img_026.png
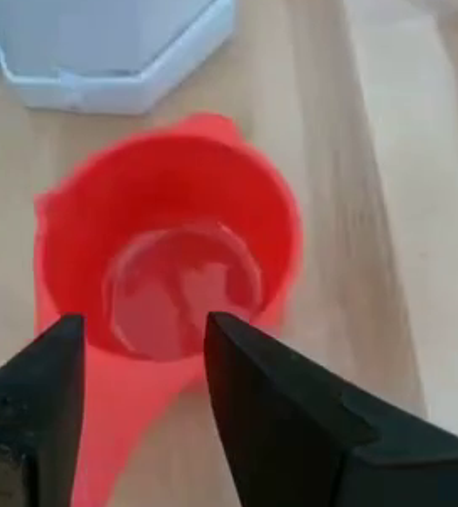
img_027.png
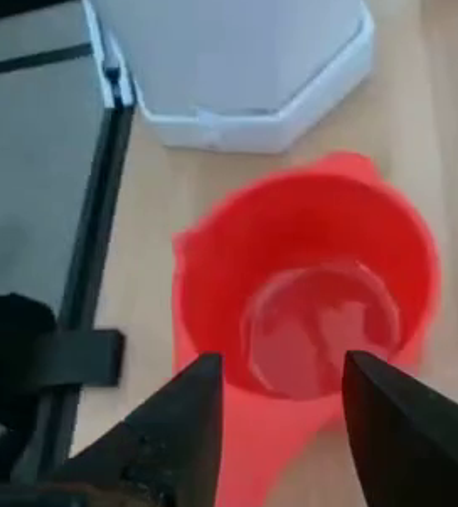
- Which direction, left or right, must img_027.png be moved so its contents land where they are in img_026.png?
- left
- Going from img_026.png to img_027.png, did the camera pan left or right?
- left
